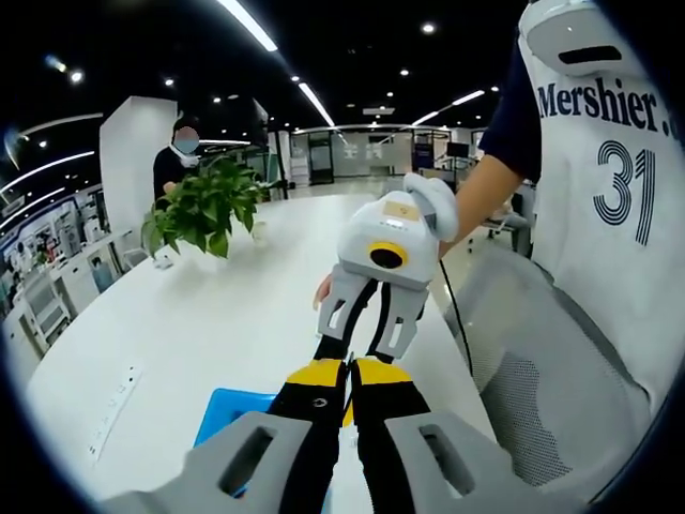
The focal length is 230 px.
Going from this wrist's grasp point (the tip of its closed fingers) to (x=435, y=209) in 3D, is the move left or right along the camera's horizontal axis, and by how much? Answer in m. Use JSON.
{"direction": "right", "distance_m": 0.066}

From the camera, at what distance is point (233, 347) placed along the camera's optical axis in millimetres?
348

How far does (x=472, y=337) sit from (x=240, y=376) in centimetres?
38.7

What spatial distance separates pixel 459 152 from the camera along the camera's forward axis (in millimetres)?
3764

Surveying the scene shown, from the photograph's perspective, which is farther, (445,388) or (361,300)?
(445,388)

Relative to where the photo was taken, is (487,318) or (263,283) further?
(263,283)

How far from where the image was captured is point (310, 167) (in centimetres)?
525.2

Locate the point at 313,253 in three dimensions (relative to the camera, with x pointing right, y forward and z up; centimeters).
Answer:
(-9.9, 72.0, 1.9)

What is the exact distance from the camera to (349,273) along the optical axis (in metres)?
0.194

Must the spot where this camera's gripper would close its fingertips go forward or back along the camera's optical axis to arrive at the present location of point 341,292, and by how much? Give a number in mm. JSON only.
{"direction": "forward", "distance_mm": 76}

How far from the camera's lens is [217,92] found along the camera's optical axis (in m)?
2.478

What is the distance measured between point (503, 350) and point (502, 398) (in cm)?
7.9

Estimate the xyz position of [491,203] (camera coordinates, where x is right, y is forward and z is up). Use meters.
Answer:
(0.210, 0.263, 0.078)

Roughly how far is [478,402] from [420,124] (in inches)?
245.41

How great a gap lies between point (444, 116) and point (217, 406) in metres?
6.253

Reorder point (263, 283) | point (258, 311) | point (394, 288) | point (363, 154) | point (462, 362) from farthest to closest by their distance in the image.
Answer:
point (363, 154) → point (263, 283) → point (258, 311) → point (462, 362) → point (394, 288)

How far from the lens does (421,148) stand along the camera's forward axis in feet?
16.603

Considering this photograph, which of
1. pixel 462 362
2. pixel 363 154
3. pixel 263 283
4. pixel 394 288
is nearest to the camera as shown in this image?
pixel 394 288

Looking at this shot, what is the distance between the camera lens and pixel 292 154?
5.137m

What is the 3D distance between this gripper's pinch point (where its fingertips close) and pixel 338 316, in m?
0.071

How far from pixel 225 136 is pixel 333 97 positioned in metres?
2.559

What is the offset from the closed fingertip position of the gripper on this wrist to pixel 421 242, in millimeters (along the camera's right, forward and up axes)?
(49, 31, 70)

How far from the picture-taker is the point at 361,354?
0.331 meters

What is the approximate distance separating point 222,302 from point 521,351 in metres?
0.609

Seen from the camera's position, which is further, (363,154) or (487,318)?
(363,154)

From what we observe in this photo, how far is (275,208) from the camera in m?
1.479

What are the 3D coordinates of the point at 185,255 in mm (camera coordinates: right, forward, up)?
(-673, 788, 15)
